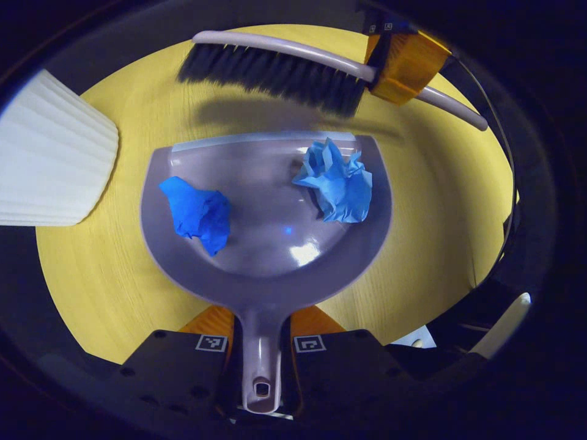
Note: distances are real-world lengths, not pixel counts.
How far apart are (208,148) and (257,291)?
14.4 cm

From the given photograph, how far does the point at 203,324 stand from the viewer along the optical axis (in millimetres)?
87

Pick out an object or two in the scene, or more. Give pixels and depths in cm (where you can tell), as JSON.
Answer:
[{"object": "yellow desktop", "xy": [102, 275], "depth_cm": 14.9}, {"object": "white ribbed garbage bin", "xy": [41, 162]}, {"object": "lilac dustpan", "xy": [268, 269], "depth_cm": 15.8}, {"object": "broom", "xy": [274, 71]}]

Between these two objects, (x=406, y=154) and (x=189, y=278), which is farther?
(x=406, y=154)

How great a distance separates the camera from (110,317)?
0.477 feet

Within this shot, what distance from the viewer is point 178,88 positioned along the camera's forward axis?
172 mm

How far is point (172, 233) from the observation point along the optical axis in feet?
0.463

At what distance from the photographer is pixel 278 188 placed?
16.8 centimetres

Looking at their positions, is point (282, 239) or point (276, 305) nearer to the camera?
point (276, 305)

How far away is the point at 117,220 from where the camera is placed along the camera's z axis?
15.8 centimetres

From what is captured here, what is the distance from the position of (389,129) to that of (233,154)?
200 mm

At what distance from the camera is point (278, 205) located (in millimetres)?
167

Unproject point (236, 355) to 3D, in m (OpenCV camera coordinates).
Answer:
(-0.023, 0.072, 0.067)

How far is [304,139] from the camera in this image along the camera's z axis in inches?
6.42

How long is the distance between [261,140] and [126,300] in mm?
262

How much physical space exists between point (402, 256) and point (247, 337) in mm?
189

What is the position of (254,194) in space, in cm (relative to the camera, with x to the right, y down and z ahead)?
(-3.3, -2.6, 16.5)

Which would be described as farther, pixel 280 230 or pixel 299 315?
pixel 280 230
